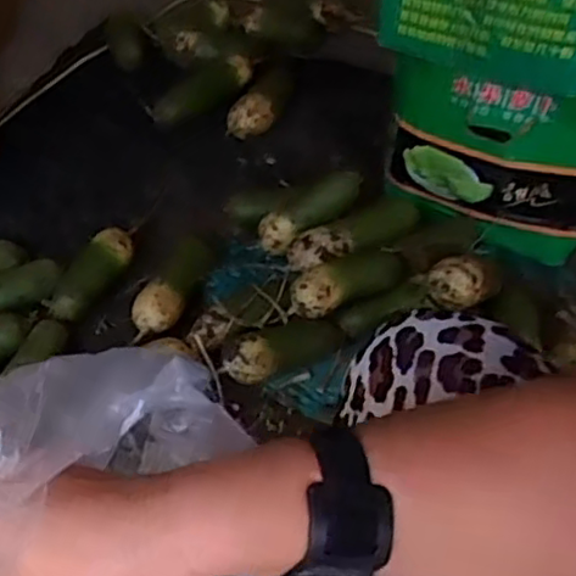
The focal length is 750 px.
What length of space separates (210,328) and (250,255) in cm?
17.1

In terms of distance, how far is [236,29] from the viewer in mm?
1336

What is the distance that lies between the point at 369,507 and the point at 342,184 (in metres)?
0.783

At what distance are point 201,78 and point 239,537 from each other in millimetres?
1075

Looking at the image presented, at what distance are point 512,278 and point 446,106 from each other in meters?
0.241

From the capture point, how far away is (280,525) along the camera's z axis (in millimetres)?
315

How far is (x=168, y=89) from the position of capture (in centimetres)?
127.1

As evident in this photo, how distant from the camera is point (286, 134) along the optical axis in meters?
1.248

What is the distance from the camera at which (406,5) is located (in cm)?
94.1

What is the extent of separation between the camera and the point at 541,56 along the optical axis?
0.917 meters

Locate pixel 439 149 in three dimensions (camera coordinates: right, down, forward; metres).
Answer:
(0.188, -0.179, 1.073)

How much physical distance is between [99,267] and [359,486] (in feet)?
2.455

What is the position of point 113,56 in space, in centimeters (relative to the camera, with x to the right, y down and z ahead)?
(-31.0, -40.1, 131.6)

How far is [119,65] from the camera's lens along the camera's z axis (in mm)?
1299

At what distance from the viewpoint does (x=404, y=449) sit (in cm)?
33.5

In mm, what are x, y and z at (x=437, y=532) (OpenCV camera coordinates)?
(62, 106, 332)

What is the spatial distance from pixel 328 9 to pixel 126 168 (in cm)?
43.0

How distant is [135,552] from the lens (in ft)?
0.971
